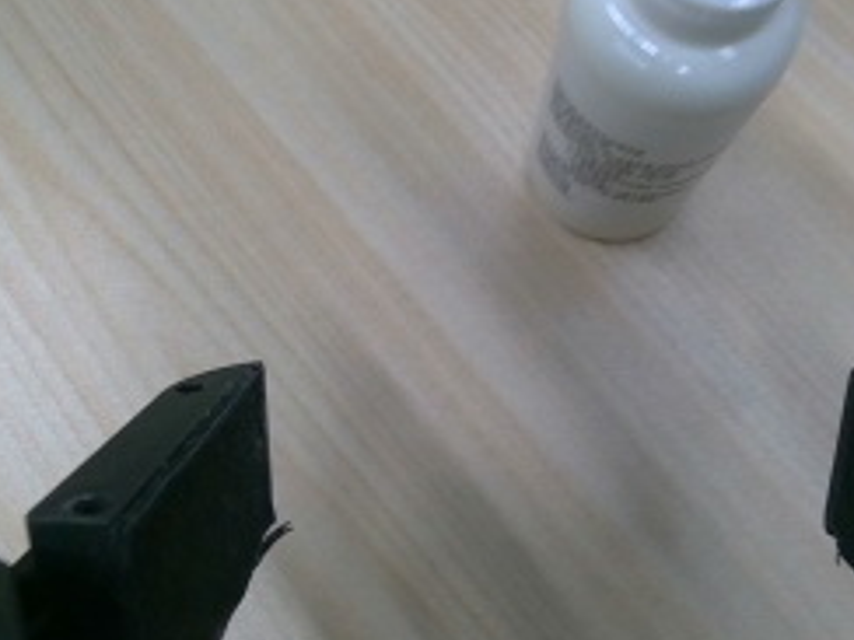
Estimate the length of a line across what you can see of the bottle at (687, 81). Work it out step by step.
True size ≈ 2.8 cm
Endpoints: (557, 52), (765, 99)
Size in pixels = √((765 − 557)² + (99 − 52)²) = 213 px
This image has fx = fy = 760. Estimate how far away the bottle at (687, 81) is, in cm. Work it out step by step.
Depth = focal length × true size ÷ size in pixels = 760 × 2.8 ÷ 213 = 10.0 cm
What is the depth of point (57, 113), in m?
0.14
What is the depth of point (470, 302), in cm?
13.8
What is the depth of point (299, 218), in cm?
13.9
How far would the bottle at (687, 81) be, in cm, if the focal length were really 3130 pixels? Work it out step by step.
Depth = focal length × true size ÷ size in pixels = 3130 × 2.8 ÷ 213 = 41.1 cm
